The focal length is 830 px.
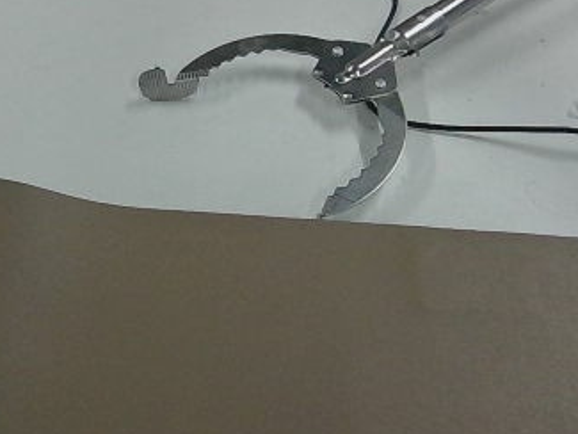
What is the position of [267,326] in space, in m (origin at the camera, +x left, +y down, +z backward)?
(0.007, 0.035, -0.268)

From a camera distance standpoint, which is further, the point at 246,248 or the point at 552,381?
the point at 246,248

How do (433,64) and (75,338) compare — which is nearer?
(75,338)

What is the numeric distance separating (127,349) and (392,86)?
26.1 centimetres

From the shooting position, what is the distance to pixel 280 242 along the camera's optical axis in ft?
0.94

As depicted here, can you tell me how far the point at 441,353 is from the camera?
0.27m

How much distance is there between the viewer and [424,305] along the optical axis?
0.28m

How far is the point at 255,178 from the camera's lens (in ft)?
1.46

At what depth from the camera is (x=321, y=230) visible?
293 mm

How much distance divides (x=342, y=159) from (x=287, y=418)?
0.23 meters

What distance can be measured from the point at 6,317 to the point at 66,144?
0.21 meters

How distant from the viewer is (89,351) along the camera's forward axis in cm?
25.8

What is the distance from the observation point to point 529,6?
550 millimetres

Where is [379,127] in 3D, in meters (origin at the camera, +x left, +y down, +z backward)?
(-0.052, -0.051, -0.473)

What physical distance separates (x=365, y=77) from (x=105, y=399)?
0.904 feet

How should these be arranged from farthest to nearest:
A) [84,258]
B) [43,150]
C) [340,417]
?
1. [43,150]
2. [84,258]
3. [340,417]

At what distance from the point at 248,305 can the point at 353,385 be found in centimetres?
4.2

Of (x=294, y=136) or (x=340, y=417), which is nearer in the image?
(x=340, y=417)

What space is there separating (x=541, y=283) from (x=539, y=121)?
0.735ft

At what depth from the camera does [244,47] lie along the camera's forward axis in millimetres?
487

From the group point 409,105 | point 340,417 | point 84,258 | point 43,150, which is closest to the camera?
point 340,417

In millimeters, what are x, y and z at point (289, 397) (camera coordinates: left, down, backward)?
(0, 54, -254)

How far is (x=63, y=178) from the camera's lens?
0.44 m
